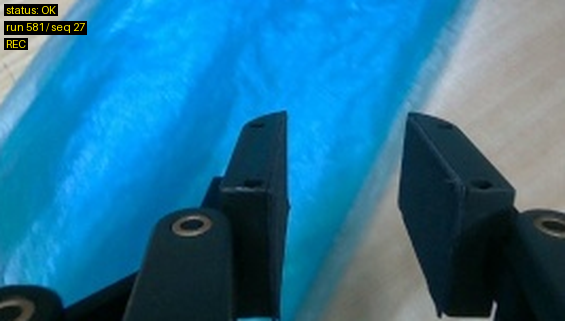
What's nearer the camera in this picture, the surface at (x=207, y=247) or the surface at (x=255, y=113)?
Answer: The surface at (x=207, y=247).
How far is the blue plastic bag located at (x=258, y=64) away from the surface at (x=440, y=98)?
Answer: 61 mm.
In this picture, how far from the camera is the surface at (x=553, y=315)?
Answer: 56 mm.
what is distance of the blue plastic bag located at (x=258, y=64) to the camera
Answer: 151 mm.
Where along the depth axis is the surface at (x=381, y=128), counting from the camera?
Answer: 145 mm.
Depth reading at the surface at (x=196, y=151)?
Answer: 145 mm.
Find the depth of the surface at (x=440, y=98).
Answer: 149 mm.
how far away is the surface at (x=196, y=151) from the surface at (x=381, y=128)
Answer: 59 mm.
